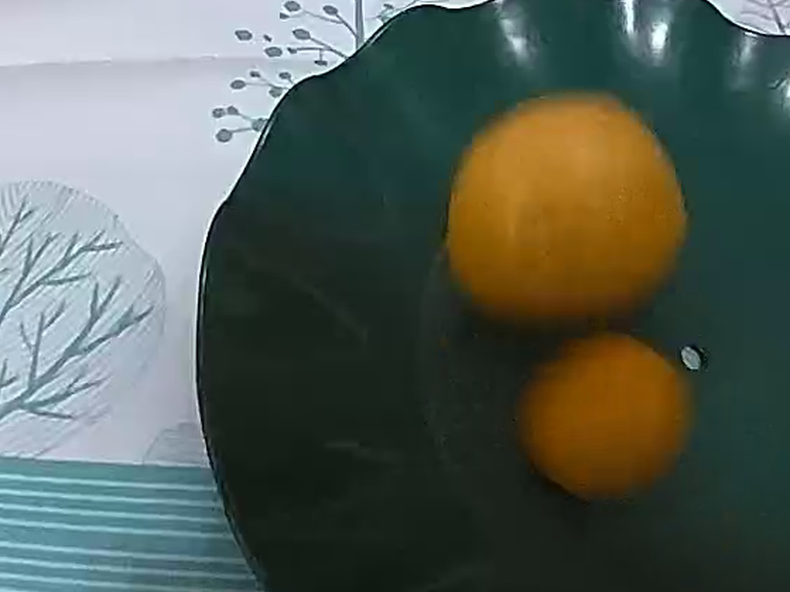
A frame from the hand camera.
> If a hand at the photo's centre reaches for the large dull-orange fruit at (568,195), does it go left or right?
Right.
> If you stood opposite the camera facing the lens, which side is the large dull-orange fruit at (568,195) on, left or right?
Left.
